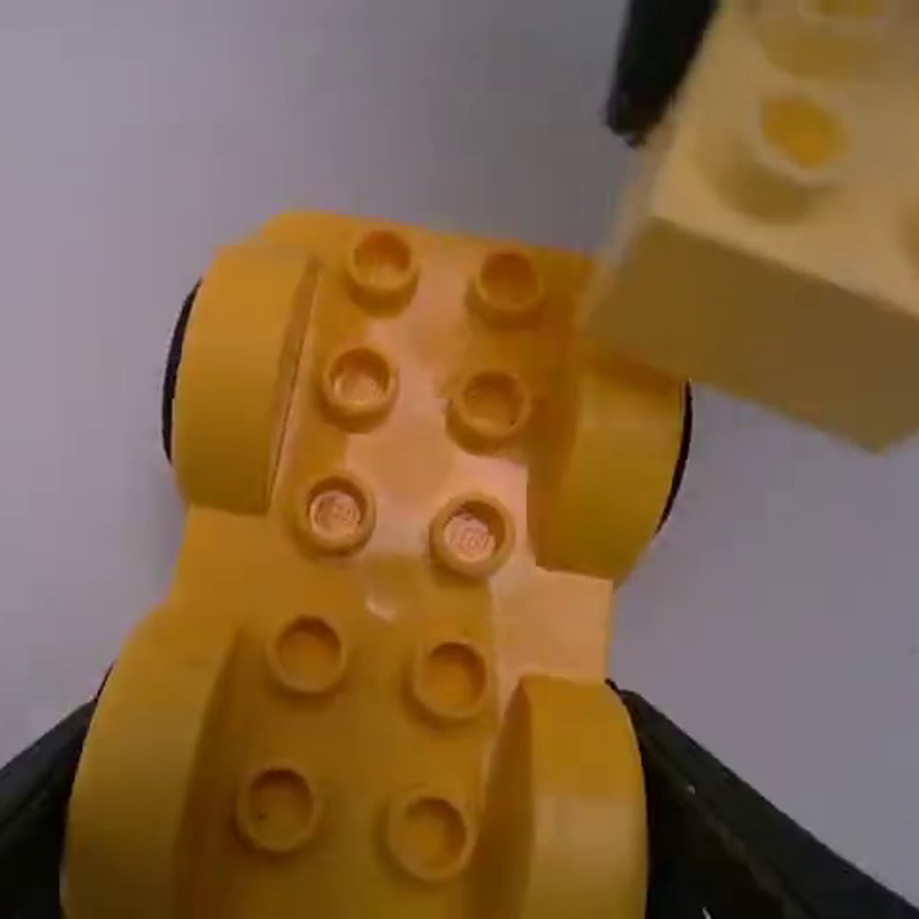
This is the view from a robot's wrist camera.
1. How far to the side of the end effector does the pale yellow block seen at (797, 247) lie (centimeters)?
3.5 cm right
